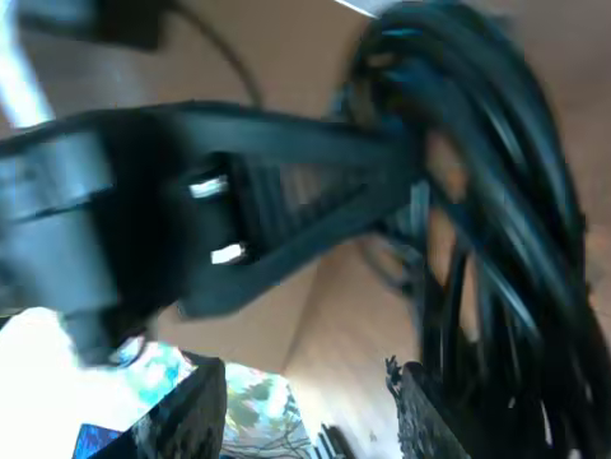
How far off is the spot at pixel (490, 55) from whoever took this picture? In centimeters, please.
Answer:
About 10 cm.
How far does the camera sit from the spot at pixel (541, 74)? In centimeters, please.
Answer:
About 40 cm.
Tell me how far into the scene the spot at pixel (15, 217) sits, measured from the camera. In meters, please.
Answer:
About 0.10 m.
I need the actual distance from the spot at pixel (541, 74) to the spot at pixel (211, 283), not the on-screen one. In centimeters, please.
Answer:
About 42 cm.
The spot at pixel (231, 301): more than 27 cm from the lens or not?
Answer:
No.
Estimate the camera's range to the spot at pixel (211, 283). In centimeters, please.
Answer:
About 13 cm.
